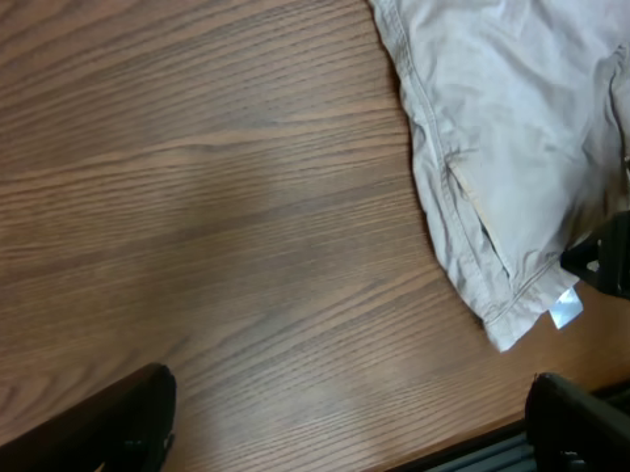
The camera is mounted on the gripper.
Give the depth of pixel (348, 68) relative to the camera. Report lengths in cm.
around 37 cm
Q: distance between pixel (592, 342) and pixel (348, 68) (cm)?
around 40 cm
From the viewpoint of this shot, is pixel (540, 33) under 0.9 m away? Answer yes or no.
yes
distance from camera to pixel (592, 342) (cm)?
around 45 cm
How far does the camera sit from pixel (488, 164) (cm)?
around 40 cm
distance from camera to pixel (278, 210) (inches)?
around 15 in
